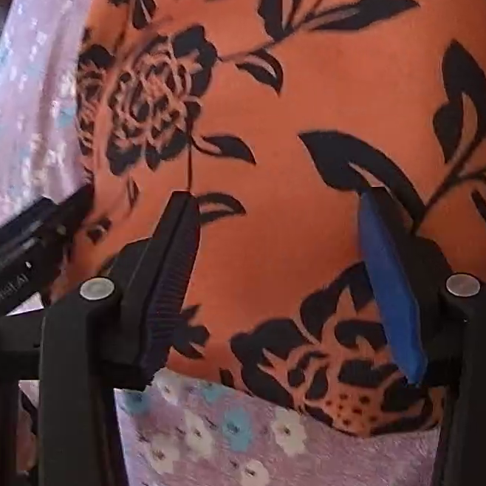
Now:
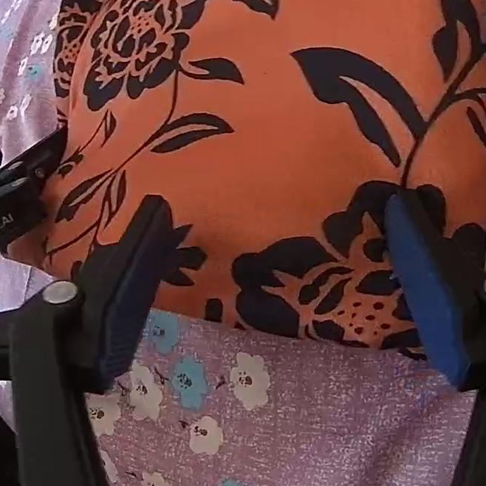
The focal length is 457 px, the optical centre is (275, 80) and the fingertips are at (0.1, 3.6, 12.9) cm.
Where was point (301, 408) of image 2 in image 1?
[334, 456]
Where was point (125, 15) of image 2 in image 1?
[138, 79]
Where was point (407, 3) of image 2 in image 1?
[409, 77]
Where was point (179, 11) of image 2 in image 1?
[188, 78]
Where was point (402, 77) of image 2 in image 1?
[404, 163]
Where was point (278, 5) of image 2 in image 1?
[283, 78]
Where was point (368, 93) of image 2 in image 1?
[371, 179]
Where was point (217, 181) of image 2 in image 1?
[233, 260]
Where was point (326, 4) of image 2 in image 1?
[329, 79]
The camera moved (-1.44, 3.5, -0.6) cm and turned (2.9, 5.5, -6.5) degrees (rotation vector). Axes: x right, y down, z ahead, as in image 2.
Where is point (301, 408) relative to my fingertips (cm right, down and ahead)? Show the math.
In image 1: (334, 456)
Lens distortion: too large to triangulate
Depth ~ 12.3 cm
Right of the camera ~ 0.9 cm
Down from the camera ~ 10.9 cm
From the fingertips = (right, down, depth) - fingertips = (0.9, 10.9, 12.3) - (0.1, 3.6, 12.9) = (0.8, 7.3, -0.6) cm
Between the fingers? no
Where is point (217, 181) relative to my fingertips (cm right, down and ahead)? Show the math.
In image 1: (233, 260)
Lens distortion: too large to triangulate
Depth ~ 13.2 cm
Right of the camera = (x - centre x) * depth / focal length = (217 - 275) * 13.2 / 457 = -1.7 cm
Down from the camera = (y - centre y) * depth / focal length = (181 - 80) * 13.2 / 457 = 2.9 cm
From the fingertips = (right, down, depth) - fingertips = (-1.7, 2.9, 13.2) - (0.1, 3.6, 12.9) = (-1.8, -0.7, 0.3) cm
Between the fingers? yes
